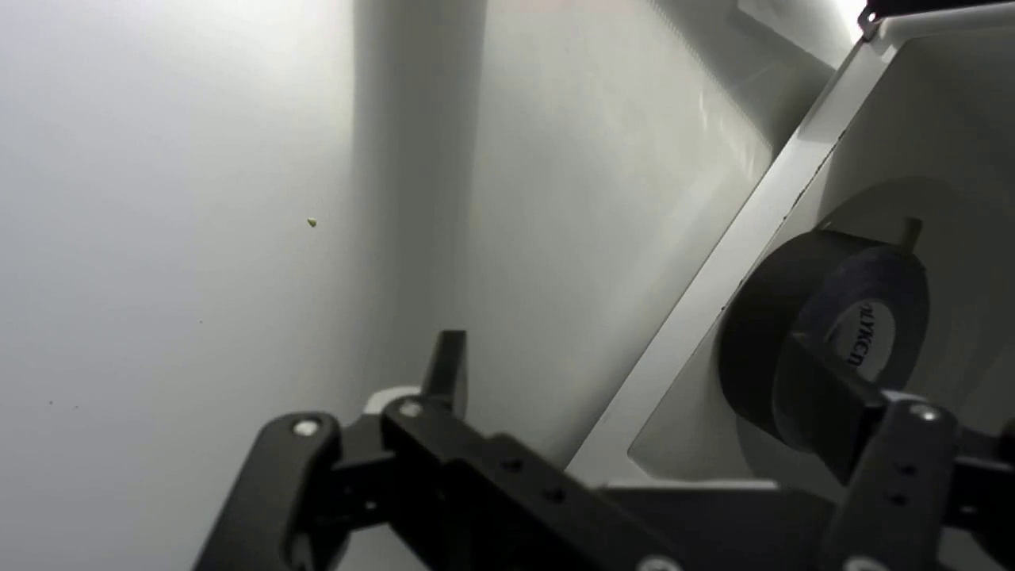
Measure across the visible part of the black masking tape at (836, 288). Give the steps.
Real size ≈ 15.4 cm
Opposite edges: (720, 378), (925, 273)
Apparent size = √((925 - 720)² + (378 - 273)²) = 230 px
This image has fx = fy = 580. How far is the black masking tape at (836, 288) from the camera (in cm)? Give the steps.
Depth = focal length × real size / apparent size = 580 × 15.4 / 230 = 38.8 cm
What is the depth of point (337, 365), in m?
0.36
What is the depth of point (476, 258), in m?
0.37
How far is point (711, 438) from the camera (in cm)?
43.9
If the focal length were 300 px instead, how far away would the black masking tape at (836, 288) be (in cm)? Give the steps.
Depth = focal length × real size / apparent size = 300 × 15.4 / 230 = 20.1 cm
